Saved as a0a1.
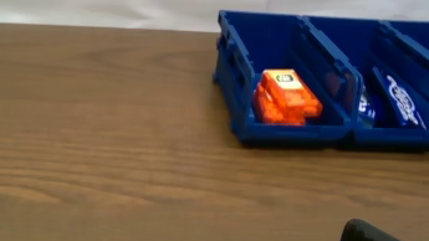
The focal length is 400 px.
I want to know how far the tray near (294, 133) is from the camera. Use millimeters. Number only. 388
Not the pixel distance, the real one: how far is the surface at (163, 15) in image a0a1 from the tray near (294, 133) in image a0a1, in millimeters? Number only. 286
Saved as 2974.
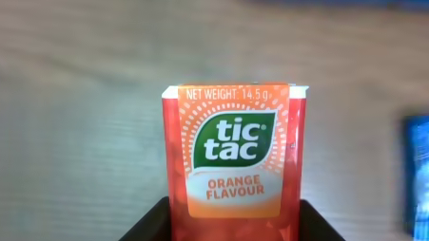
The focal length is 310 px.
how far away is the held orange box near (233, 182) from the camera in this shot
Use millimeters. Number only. 81
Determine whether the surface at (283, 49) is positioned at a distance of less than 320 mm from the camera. yes
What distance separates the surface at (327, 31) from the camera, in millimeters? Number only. 215
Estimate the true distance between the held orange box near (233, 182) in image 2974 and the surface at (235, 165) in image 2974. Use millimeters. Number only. 4
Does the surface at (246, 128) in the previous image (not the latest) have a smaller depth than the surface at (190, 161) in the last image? no
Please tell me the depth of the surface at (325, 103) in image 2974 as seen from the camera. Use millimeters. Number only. 211
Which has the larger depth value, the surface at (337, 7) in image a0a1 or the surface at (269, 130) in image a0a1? surface at (337, 7) in image a0a1
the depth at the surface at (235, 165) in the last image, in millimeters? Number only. 80
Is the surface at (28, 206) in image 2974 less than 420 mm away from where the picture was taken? yes
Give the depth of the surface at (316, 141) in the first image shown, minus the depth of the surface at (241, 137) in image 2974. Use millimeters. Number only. 332
